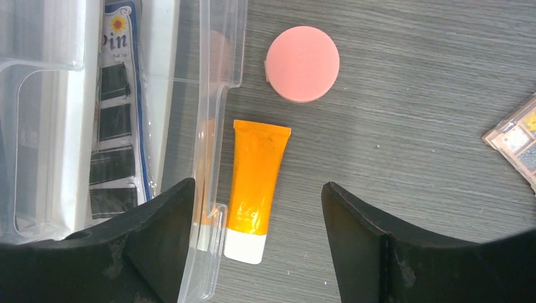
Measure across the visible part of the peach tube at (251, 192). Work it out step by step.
Actual size ≈ 11.6 cm
Edge pixels: (241, 260), (262, 124)
Size in pixels = √((262 - 241)² + (260 - 124)²) = 138 px
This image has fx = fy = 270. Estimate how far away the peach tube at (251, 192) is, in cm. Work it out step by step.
Depth = focal length × actual size / size in pixels = 270 × 11.6 / 138 = 22.7 cm
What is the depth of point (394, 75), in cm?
21.4
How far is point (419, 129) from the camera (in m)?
0.219
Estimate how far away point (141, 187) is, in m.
0.194
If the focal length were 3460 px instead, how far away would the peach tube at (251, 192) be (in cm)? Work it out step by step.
Depth = focal length × actual size / size in pixels = 3460 × 11.6 / 138 = 290.8 cm
